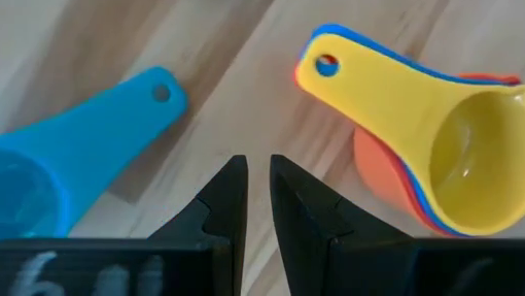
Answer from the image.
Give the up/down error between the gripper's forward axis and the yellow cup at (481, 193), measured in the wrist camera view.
4.8 centimeters down in the wrist view.

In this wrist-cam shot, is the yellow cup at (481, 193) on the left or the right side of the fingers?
The answer is right.

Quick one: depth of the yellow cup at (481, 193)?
I'd estimate 18.1 centimeters.

